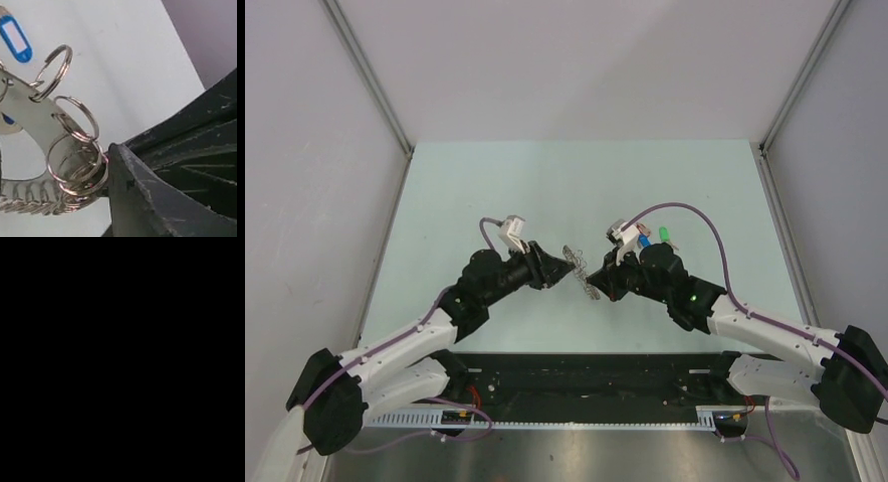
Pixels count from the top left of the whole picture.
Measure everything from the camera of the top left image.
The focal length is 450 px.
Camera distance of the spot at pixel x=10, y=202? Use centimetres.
20.5 centimetres
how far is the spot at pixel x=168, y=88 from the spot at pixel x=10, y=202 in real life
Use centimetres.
46.1 centimetres
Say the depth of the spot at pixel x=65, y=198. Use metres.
0.191 metres
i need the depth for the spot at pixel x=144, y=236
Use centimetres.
9.3 centimetres
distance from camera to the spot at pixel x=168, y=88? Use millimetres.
643 millimetres
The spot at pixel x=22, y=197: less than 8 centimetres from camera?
nope
